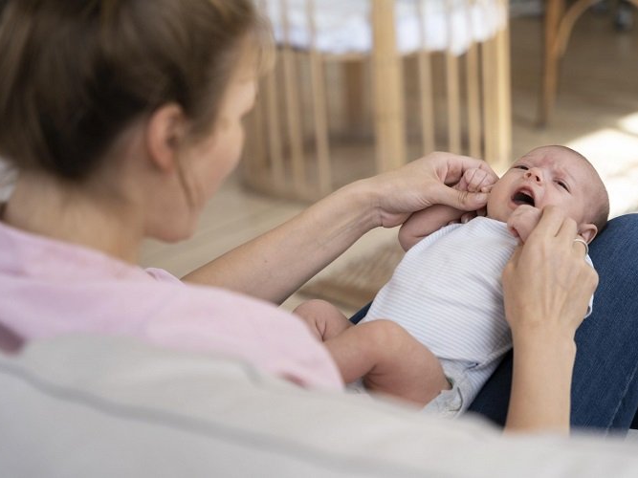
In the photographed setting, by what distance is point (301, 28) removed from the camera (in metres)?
3.35

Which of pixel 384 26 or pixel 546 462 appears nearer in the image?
pixel 546 462

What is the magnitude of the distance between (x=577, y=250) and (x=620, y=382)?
0.21 metres

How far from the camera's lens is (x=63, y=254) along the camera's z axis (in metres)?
0.85

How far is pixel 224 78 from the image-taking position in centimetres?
87

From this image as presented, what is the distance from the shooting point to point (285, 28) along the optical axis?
338 centimetres

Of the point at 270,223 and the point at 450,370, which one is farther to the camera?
the point at 270,223

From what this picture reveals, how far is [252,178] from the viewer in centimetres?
378

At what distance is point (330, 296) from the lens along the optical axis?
9.02 feet

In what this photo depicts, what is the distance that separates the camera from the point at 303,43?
3.37 m

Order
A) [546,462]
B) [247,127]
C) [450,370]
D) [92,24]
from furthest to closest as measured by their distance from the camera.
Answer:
[247,127] → [450,370] → [92,24] → [546,462]

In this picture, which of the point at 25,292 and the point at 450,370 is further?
the point at 450,370

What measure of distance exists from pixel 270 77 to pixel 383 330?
90.1 inches

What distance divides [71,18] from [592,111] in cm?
392

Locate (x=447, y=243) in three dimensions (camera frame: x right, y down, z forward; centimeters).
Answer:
(21, 1, 156)

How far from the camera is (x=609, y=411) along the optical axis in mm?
1261

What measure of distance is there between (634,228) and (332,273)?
1470mm

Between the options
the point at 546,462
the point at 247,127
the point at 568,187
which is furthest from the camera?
the point at 247,127

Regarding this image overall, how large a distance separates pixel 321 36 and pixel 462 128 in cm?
124

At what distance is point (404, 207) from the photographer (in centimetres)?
157

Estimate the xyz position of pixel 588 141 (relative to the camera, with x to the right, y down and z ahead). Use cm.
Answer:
(114, -41, 396)

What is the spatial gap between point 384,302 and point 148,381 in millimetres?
863

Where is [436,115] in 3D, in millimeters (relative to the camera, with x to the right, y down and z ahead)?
(567, -597, 4518)
